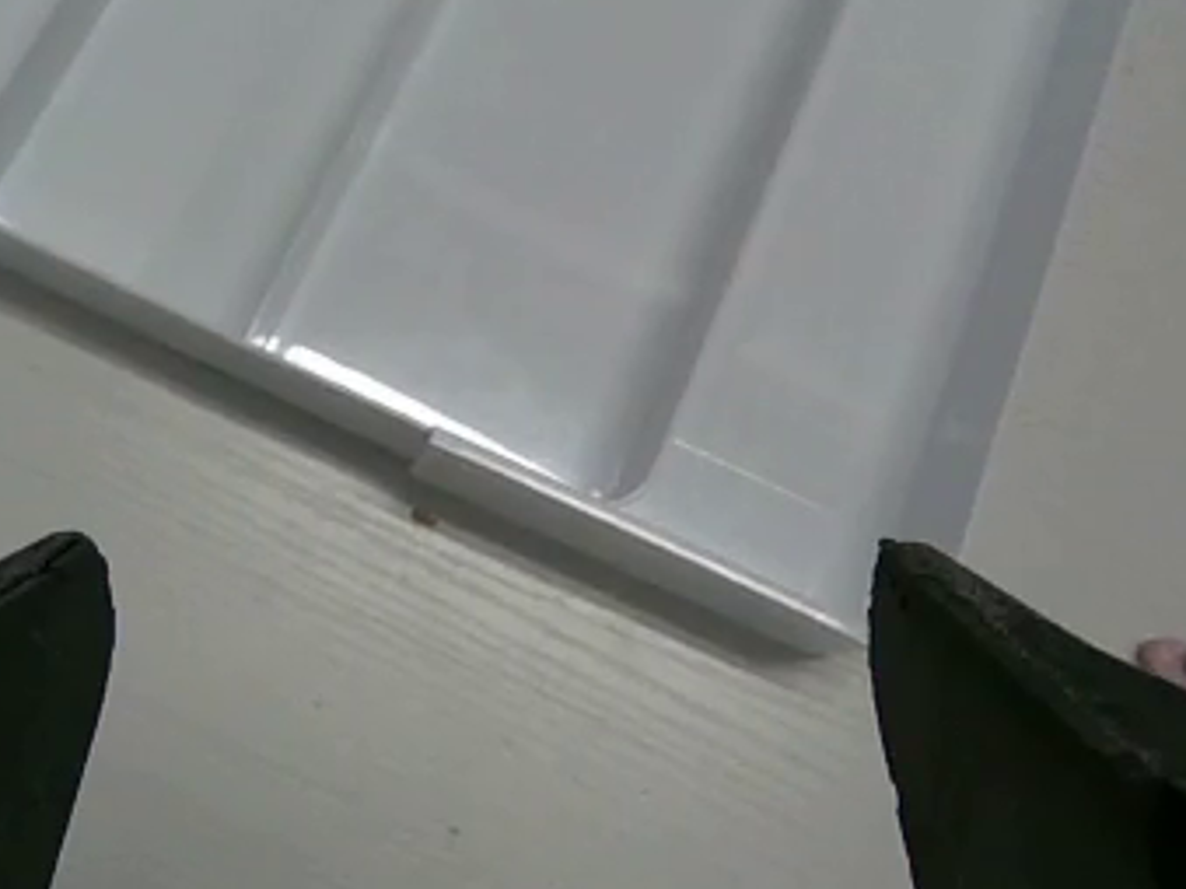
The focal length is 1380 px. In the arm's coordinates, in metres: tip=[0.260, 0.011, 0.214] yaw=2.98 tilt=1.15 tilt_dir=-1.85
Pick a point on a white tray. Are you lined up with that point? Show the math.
White tray: pixel (502, 5)
Going straight down, the gripper lands at: (315, 680)
Offset right in the picture ≈ 0.045 m
Offset up in the picture ≈ 0.190 m
Picture right, in the arm's axes = (cos(yaw), sin(yaw)) = (cos(2.98), sin(2.98)) = (-0.987, 0.161)
Picture up, in the arm's axes = (-sin(yaw), cos(yaw)) = (-0.161, -0.987)
Move = offset right · picture right + offset up · picture up = 0.045 · (-0.987, 0.161) + 0.190 · (-0.161, -0.987) = (-0.075, -0.180) m
Target = tip + move = (0.260, 0.011) + (-0.075, -0.180) = (0.185, -0.169) m
Length of the move = √((-0.075)² + (-0.180)²) = 0.195 m
Lined up (within 0.02 m)? 0.195 ≥ 0.02, so no
